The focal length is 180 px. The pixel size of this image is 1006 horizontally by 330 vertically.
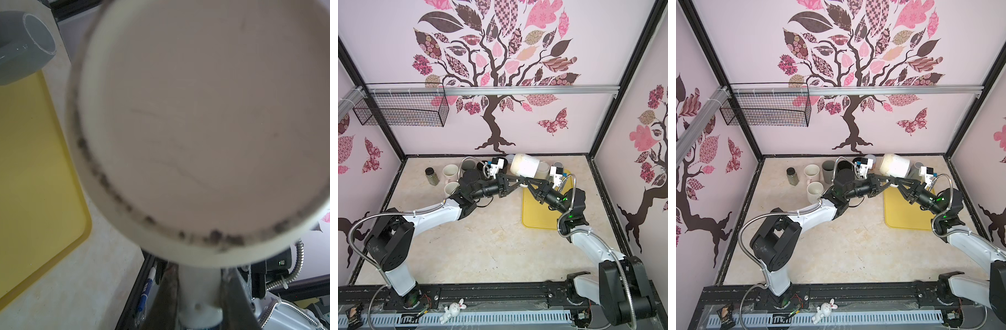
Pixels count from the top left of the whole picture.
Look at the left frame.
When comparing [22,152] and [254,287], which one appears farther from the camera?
[22,152]

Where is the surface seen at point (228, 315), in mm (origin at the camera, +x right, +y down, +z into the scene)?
(21, 46, 60)

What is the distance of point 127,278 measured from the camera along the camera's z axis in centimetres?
52.2

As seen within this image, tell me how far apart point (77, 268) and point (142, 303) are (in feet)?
0.783

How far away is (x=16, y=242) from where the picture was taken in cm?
31.0

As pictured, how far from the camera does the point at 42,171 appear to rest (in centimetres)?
37.3

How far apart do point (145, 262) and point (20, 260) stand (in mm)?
386

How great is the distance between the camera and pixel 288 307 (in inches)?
11.38

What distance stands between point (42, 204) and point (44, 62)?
0.216 metres

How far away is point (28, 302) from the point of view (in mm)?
307

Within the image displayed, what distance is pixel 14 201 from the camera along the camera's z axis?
320 millimetres

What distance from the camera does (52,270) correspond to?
34.9 centimetres

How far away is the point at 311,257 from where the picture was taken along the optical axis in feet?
1.895

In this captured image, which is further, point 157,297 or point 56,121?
point 56,121

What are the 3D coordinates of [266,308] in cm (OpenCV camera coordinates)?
(15.4, 20.4, 26.6)

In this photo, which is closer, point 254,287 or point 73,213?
point 254,287

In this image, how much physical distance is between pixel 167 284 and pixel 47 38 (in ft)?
1.234
